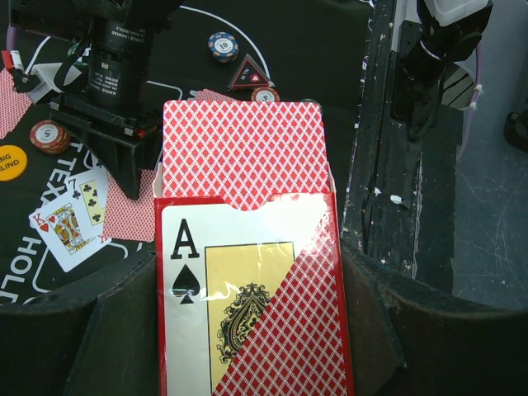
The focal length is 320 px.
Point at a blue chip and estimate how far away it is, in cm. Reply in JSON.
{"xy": [223, 44], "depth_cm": 47.3}
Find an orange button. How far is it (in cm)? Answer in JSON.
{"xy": [13, 158], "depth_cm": 40.9}
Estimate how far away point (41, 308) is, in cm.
6.1
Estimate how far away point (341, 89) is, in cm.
49.8
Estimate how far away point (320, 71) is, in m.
0.505
